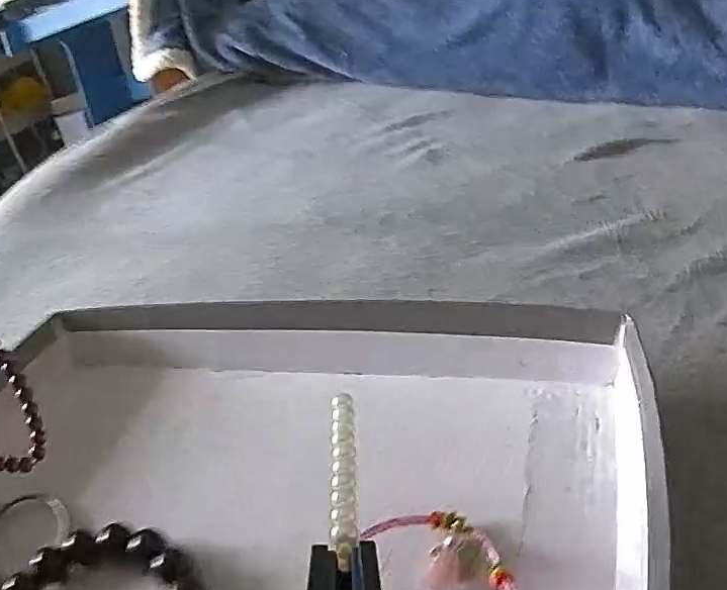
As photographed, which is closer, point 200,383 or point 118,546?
point 118,546

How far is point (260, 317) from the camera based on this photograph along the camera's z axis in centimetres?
27.8

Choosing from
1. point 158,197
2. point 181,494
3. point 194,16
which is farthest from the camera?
point 194,16

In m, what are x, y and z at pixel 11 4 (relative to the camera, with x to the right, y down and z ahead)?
(-0.864, -0.791, 1.286)

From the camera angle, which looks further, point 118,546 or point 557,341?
point 557,341

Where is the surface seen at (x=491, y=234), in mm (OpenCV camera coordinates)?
(81, -40, 393)

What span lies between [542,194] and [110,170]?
1.543 ft

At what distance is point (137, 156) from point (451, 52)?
0.44m

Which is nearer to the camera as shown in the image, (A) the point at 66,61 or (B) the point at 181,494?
(B) the point at 181,494

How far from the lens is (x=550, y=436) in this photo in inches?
8.78

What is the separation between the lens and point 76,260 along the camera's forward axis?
0.48 meters

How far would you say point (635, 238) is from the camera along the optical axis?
1.199 feet

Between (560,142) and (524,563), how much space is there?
439mm

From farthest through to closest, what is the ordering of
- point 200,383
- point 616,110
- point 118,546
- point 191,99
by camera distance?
1. point 191,99
2. point 616,110
3. point 200,383
4. point 118,546

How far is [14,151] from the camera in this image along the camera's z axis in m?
1.89

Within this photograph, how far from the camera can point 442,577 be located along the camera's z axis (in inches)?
6.95

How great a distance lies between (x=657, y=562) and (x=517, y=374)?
0.12 m

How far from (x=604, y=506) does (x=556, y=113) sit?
560 millimetres

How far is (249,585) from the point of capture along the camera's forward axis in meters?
0.19

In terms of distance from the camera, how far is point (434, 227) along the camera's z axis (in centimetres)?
41.3

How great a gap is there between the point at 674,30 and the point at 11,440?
2.757ft

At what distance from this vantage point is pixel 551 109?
0.69 metres

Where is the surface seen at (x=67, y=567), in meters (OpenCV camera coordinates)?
(-0.111, 0.098, 0.197)
